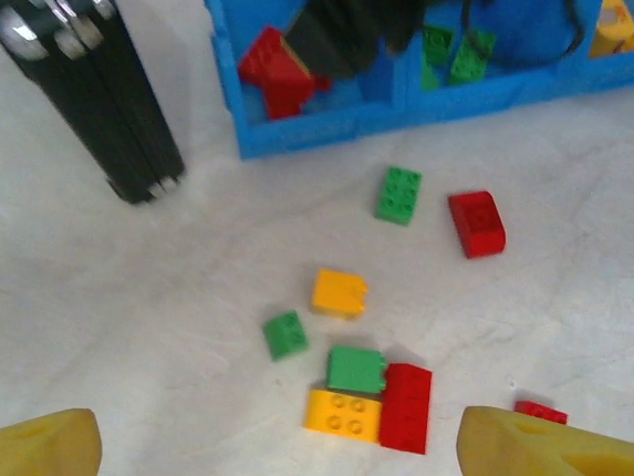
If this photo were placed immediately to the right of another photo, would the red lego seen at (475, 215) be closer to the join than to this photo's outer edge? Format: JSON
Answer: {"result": "no"}
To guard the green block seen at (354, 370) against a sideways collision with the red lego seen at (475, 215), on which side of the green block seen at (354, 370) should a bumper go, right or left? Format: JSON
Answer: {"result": "right"}
